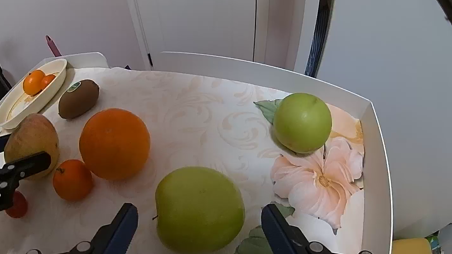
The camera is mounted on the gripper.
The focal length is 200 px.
Query: Horizontally speaking, is the small orange seen at (73,181) between the green apple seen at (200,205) and the right edge of the image?
Result: no
Query: If you swept your gaze across the photo from one side edge to the other, which edge, right or left, should you start from to reach the small orange seen at (73,181) as late as possible?
Result: right
Query: From the camera's view, which side of the large orange seen at (115,138) should you push, right or left, to slide it toward the green apple?
Result: left
